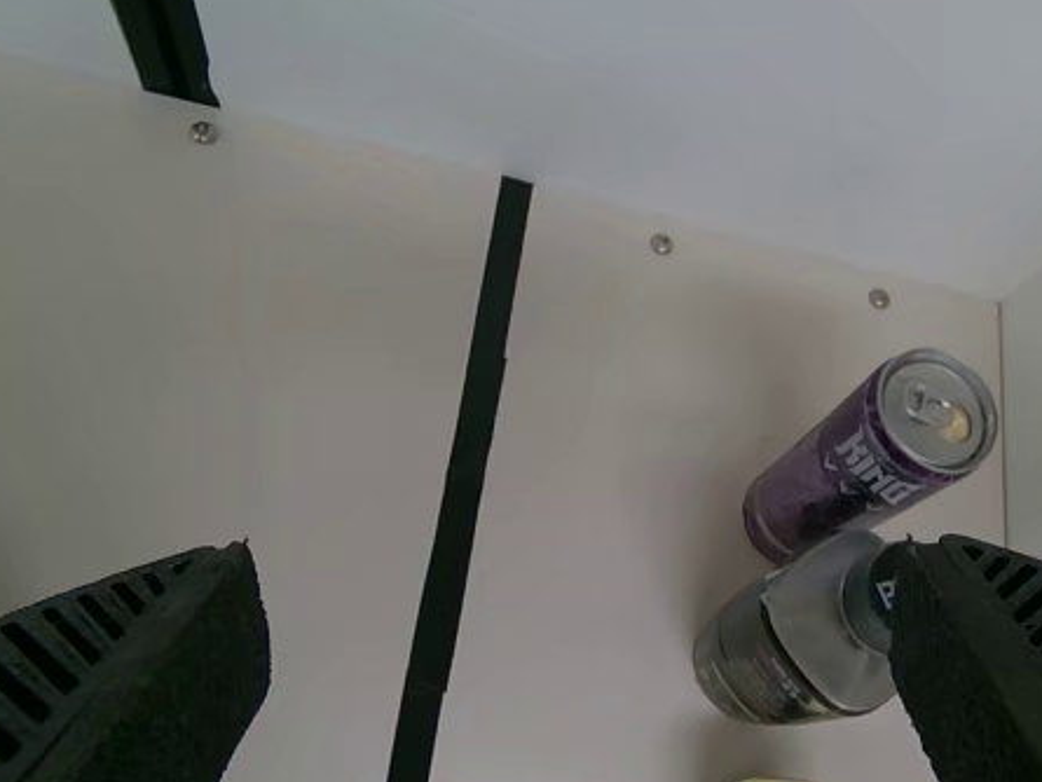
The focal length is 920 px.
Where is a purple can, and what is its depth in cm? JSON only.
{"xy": [916, 427], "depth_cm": 36.3}
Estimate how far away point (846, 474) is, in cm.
39.1
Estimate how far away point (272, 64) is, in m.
0.467
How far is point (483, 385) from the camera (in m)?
0.486
